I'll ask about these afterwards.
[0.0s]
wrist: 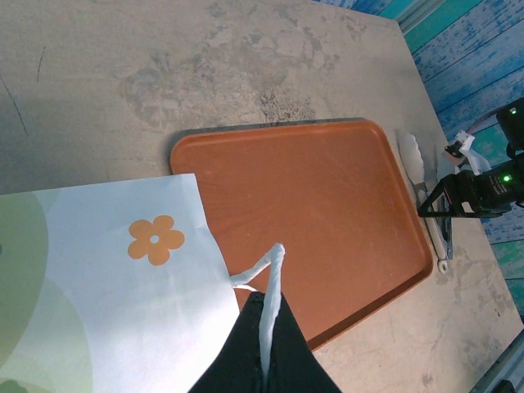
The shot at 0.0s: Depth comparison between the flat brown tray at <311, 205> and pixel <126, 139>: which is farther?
Of the flat brown tray at <311, 205> and pixel <126, 139>, the camera is farther from the flat brown tray at <311, 205>.
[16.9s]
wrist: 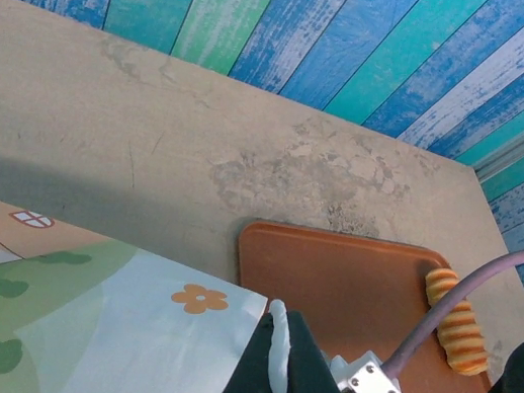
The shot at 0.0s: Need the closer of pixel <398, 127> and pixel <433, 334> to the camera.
Comparing how far pixel <398, 127> and pixel <433, 334> are from the camera, the nearer is pixel <433, 334>.
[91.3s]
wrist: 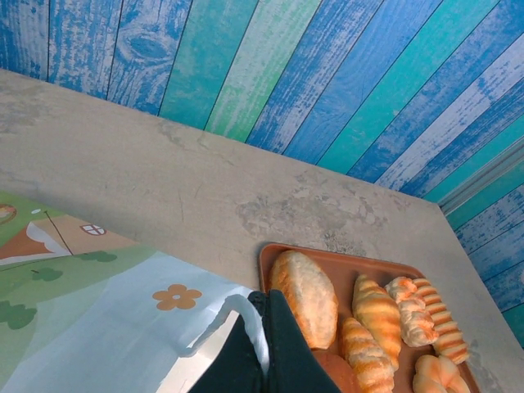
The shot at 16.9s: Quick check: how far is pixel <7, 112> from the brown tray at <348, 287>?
The segment joining pixel <7, 112> and the brown tray at <348, 287> has a length of 43.3 centimetres.
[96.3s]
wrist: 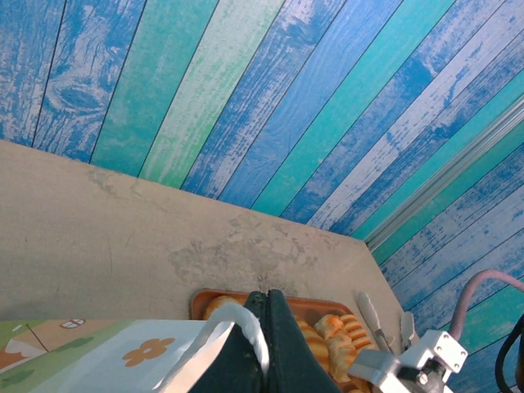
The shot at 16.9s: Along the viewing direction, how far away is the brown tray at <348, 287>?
The brown tray at <348, 287> has a depth from the camera of 50.7 centimetres.
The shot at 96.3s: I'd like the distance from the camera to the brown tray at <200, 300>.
Seen from the camera, the brown tray at <200, 300> lies at a depth of 51.3 centimetres.
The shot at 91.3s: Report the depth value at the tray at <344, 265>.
Looking through the camera, the tray at <344, 265> is about 57.3 centimetres away.
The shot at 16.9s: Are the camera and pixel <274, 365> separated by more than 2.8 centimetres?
Yep.
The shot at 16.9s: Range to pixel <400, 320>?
The camera sees pixel <400, 320> at a depth of 52.1 centimetres.
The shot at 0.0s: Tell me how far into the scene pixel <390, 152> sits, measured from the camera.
Seen from the camera, pixel <390, 152> lies at a depth of 53.9 centimetres.
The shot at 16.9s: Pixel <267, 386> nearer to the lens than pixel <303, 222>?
Yep.
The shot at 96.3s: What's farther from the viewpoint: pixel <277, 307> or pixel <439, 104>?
Depth comparison of pixel <277, 307> and pixel <439, 104>: the farther is pixel <439, 104>.
